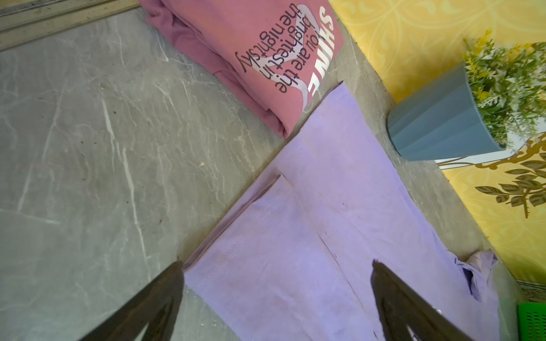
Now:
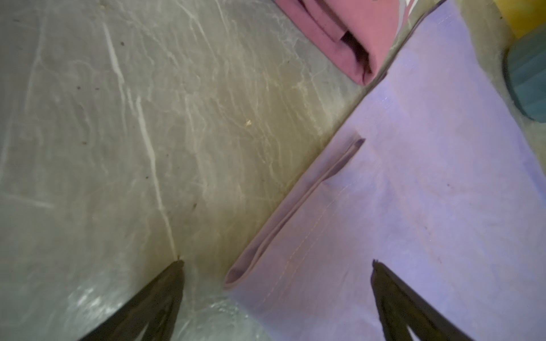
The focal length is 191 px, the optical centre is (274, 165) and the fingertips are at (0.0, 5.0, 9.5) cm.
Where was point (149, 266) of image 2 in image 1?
[126, 263]
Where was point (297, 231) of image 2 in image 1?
[231, 236]
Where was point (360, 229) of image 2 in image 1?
[277, 234]
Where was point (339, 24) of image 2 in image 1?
[263, 103]
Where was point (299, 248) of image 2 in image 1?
[233, 248]
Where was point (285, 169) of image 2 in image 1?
[227, 195]
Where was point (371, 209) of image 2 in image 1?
[285, 221]
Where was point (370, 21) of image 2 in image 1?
[281, 104]
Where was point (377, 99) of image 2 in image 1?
[293, 147]
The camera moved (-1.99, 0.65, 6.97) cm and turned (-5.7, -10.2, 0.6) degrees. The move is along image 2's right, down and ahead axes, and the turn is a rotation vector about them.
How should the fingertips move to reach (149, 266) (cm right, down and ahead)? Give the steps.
Match in image 1: (126, 263)
Lens distortion: small
With the camera's turn undone = (126, 263) rotated by (5.7, 10.2, -0.6) degrees = (180, 232)
Shift in y = 232 − 266 = -34 px
Pixels from centre = 232 − 165 = 67 px
Depth = (focal length × move down − pixels from centre × move ahead) / shift = (191 × 0.65 − 67 × 6.97) / (-34) = (124.15 − 466.99) / (-34) = -342.84 / (-34) = 10.1 cm
Right of the camera ≈ -6.7 cm
Down from the camera ≈ 5.1 cm
Offset = (right, down, depth) − fingertips = (-6.7, 5.1, 10.1) − (0.0, 5.0, 9.5) = (-6.7, 0.1, 0.6) cm
Between the fingers? no
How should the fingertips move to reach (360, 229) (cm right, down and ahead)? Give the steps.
Match in image 1: (277, 234)
Lens distortion: small
With the camera's turn undone = (277, 234) rotated by (5.7, 10.2, -0.6) degrees = (312, 214)
Shift in x = 312 − 360 = -48 px
Pixels from centre = 312 − 274 = 38 px
Depth = (focal length × move right − pixels from centre × move ahead) / shift = (191 × (-1.99) − 38 × 6.97) / (-48) = (-380.09 − 264.86) / (-48) = -644.95 / (-48) = 13.4 cm
Right of the camera ≈ 6.0 cm
Down from the camera ≈ 4.2 cm
Offset = (right, down, depth) − fingertips = (6.0, 4.2, 13.4) − (0.0, 5.0, 9.5) = (6.0, -0.8, 3.9) cm
Between the fingers? no
